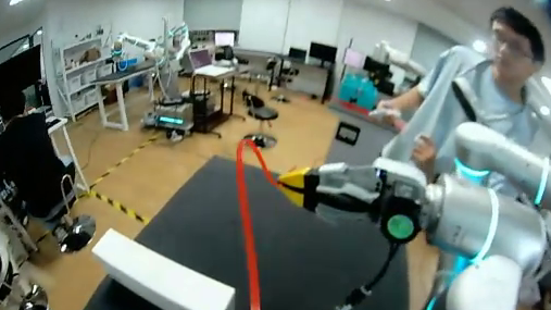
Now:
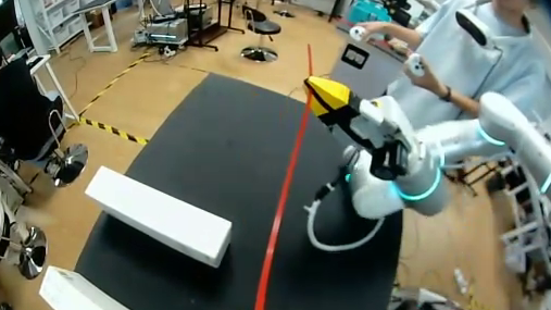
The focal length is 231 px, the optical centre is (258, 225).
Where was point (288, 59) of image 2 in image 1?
[286, 143]
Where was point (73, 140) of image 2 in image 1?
[82, 211]
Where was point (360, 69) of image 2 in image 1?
[353, 145]
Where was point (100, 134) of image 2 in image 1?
[108, 209]
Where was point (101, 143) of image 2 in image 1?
[109, 218]
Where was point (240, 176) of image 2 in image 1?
[243, 251]
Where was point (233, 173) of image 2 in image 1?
[236, 248]
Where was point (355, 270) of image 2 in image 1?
out of view
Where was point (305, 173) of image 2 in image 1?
[307, 246]
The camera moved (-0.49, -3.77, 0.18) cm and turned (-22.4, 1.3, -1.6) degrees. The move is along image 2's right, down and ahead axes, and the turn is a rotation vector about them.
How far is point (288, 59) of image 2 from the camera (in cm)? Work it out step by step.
In image 1: (286, 143)
Lens distortion: too large to triangulate
Depth ≈ 193.6 cm
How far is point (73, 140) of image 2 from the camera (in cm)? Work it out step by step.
In image 1: (82, 211)
Lens distortion: too large to triangulate
Depth ≈ 131.3 cm
